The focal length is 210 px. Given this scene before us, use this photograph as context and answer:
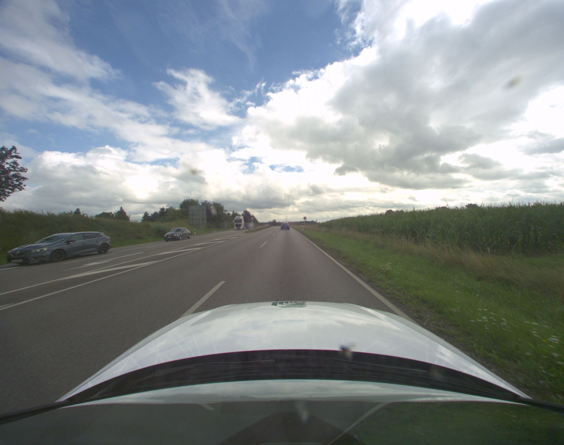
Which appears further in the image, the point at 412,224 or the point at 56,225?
the point at 56,225

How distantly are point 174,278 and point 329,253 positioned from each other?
705 cm

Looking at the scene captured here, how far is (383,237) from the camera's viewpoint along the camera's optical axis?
1279 centimetres

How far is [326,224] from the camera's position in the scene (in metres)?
36.1

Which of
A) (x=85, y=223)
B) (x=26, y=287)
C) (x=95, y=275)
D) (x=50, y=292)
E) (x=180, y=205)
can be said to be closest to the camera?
(x=50, y=292)

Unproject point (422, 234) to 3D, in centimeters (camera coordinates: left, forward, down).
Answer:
(-762, 1181, 75)

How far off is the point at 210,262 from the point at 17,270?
25.7 feet

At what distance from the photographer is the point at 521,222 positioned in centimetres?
954

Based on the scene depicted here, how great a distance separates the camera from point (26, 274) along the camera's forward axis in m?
7.59

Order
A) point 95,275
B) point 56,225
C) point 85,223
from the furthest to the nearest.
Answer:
point 85,223
point 56,225
point 95,275

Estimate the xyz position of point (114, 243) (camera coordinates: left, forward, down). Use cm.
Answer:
(1145, 1413, 149)

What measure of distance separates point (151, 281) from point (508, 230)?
13336mm

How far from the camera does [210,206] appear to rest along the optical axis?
7457 cm

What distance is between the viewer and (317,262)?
26.8 ft

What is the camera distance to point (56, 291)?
16.8 ft

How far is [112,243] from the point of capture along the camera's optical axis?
14.1 meters

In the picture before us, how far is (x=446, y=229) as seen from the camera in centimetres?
936

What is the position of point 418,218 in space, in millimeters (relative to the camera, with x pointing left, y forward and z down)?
(-7804, 12410, -188)

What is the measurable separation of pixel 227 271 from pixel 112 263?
230 inches

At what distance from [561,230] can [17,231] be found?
32.8 m

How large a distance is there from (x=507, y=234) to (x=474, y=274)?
241 inches

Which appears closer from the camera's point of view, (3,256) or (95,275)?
(95,275)

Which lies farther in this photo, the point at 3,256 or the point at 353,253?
the point at 3,256
